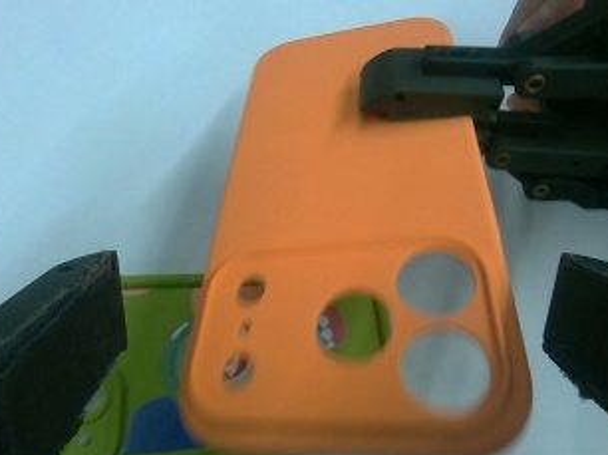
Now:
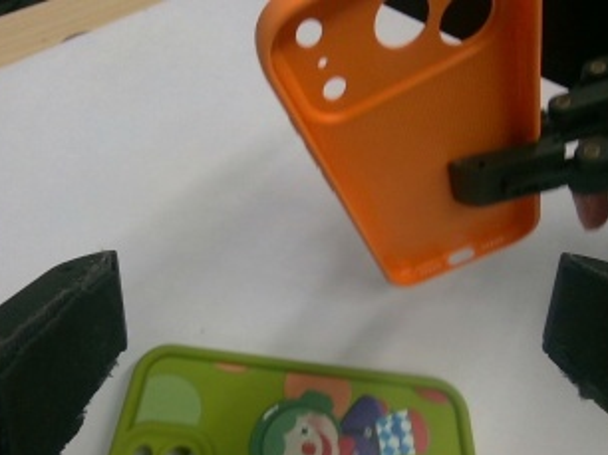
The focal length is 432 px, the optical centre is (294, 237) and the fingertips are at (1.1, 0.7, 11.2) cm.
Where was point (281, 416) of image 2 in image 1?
[191, 333]
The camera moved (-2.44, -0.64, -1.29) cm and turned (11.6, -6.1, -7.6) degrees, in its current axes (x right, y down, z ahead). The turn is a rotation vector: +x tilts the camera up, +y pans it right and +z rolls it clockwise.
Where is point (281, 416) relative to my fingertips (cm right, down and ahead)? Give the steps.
Same point in image 1: (191, 333)
Lens distortion: small
Corrected for the turn = (191, 333) rotated by (-11.6, 6.1, 7.6) degrees = (215, 414)
Shift in x = 215 - 281 = -66 px
Pixels from centre = 215 - 294 = -79 px
Depth = (focal length × move right - pixels from centre × move ahead) / shift = (432 × (-2.44) - (-79) × (-1.29)) / (-66) = (-1054.08 - 101.91) / (-66) = -1155.99 / (-66) = 17.5 cm
Right of the camera = (x - centre x) × depth / focal length = (281 - 294) × 17.5 / 432 = -0.5 cm
Down from the camera = (y - centre y) × depth / focal length = (416 - 237) × 17.5 / 432 = 7.3 cm
From the fingertips = (right, down, depth) - fingertips = (-0.5, 7.3, 17.5) - (1.1, 0.7, 11.2) = (-1.6, 6.6, 6.3) cm
Is that point where the fingertips would close? no
